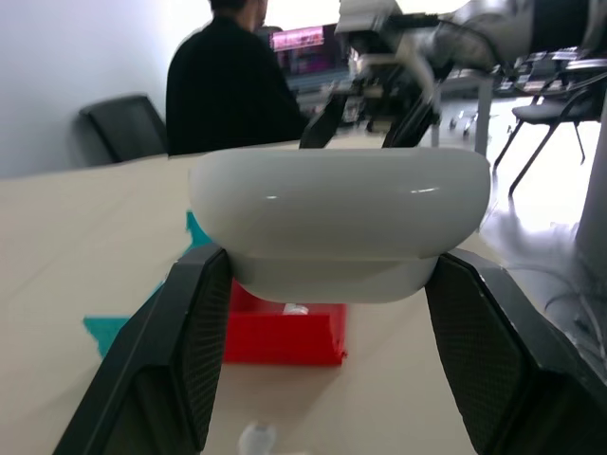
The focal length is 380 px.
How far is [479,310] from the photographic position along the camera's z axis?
0.236 ft

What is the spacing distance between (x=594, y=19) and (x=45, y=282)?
55.4 centimetres

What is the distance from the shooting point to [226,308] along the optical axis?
9.2 centimetres

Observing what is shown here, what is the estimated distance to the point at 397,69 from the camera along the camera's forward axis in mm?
293

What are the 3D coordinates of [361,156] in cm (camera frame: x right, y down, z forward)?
(1.3, -1.5, 7.9)

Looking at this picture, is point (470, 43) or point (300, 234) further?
point (470, 43)

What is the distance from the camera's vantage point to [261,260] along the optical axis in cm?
8.7

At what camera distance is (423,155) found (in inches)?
3.09

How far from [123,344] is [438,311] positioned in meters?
0.069

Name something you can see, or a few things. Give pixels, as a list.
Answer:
- person (233, 81)

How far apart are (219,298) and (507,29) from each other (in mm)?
349

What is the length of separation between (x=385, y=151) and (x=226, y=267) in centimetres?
4.6

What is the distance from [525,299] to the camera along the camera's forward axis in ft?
0.227

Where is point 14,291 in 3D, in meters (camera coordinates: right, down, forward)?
(-0.281, 0.061, 0.363)

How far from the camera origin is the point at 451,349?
8.2 cm

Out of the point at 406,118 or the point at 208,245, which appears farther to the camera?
the point at 406,118

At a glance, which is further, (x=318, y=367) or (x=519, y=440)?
(x=318, y=367)

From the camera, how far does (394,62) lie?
29.1 centimetres
